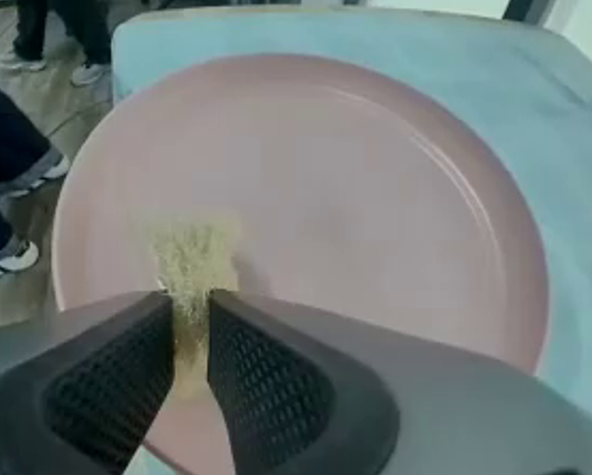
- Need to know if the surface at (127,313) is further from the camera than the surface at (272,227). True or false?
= false
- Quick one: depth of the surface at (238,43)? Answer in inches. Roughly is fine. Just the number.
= 11
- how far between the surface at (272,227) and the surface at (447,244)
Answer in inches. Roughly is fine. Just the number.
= 4
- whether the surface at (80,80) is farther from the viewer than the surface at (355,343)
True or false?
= true
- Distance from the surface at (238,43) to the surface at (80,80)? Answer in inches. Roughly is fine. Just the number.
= 55
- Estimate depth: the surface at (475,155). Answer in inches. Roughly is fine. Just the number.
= 8
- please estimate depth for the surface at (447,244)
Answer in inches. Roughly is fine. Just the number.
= 8
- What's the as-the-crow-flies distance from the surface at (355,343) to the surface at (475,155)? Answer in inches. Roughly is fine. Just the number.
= 7
